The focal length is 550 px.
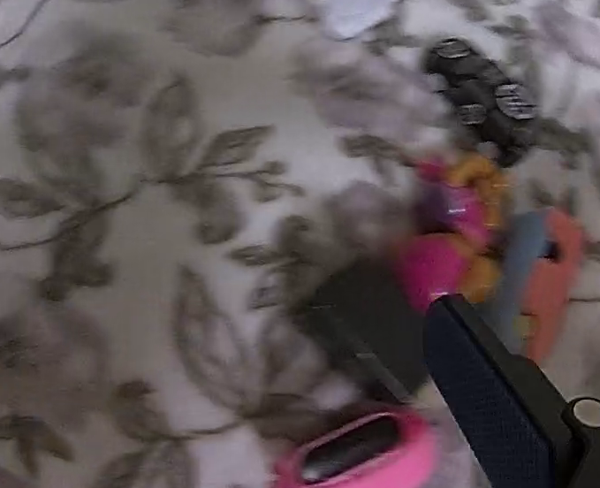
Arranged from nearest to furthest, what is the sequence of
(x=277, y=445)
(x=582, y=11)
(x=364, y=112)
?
(x=277, y=445), (x=364, y=112), (x=582, y=11)

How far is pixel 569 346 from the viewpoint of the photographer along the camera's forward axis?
0.243 meters

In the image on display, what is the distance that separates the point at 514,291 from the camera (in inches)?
8.68

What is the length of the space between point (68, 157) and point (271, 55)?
0.109 m

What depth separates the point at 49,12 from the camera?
0.232 m

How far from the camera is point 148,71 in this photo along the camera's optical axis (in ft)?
0.771

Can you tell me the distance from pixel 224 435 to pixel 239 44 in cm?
17.8

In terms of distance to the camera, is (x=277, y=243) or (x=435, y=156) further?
(x=435, y=156)

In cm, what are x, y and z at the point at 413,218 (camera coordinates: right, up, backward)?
(5.2, 1.0, -24.3)

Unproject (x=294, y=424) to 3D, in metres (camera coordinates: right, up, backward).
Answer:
(0.000, -0.073, -0.210)

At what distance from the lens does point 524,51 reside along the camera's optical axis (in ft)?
0.933

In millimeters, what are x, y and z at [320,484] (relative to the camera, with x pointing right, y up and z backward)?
(9, -80, -167)

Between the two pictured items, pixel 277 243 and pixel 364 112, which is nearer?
pixel 277 243

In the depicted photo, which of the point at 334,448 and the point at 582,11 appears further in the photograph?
the point at 582,11

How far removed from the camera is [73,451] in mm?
189

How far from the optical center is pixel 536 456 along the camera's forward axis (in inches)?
3.01

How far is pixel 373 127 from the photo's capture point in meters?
0.251

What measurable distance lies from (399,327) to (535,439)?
11.1cm

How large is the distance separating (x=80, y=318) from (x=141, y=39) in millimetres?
135

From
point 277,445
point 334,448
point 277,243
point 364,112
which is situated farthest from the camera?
point 364,112

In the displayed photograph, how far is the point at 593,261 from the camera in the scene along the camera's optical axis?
0.258 meters

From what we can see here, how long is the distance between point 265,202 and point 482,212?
9.5 cm

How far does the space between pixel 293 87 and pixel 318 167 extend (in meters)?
0.041
